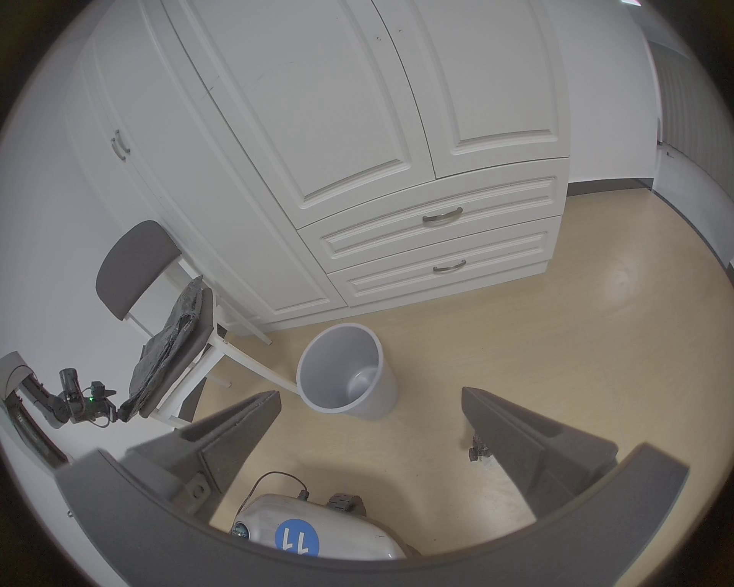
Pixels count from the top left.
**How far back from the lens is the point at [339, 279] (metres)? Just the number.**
0.680

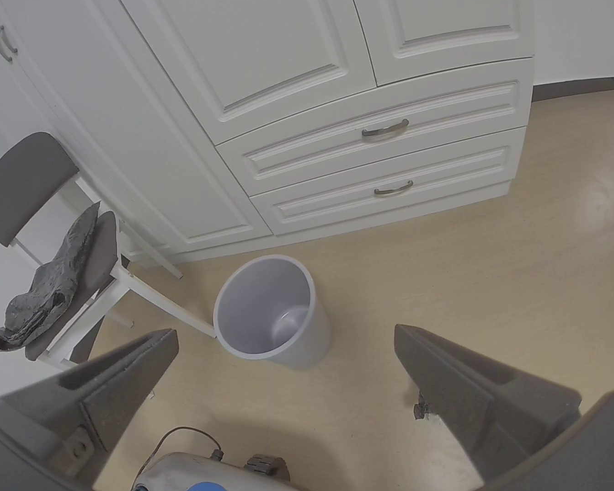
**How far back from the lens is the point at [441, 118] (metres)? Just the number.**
0.454

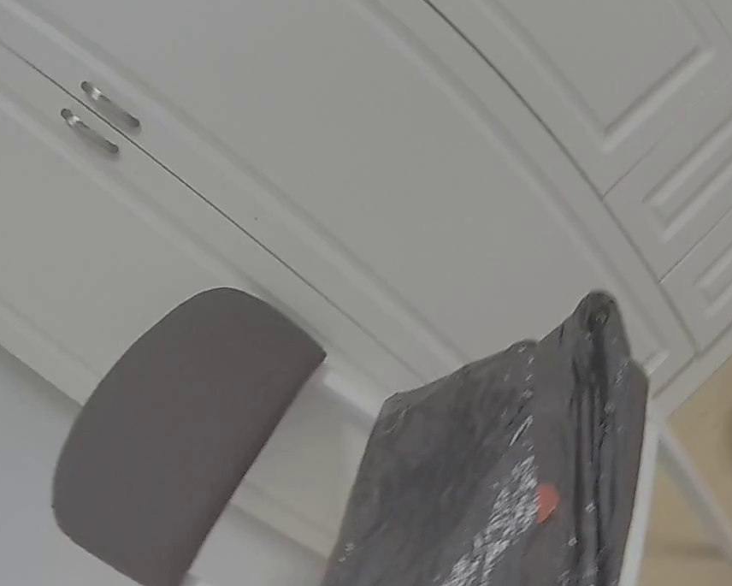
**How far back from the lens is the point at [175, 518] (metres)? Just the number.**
0.430

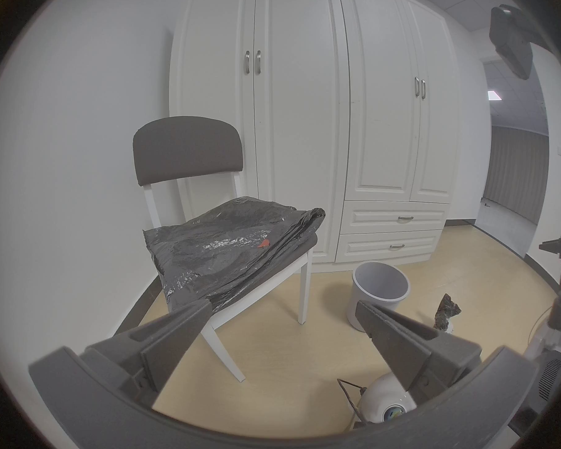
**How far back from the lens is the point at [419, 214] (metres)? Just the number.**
0.744

